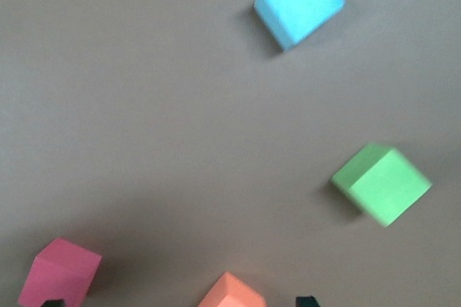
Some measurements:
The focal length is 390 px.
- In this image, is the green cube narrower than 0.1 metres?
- Yes
